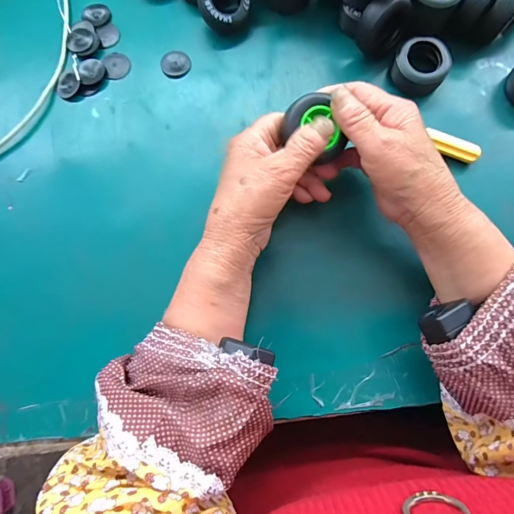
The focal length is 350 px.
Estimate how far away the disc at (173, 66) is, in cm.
33.3
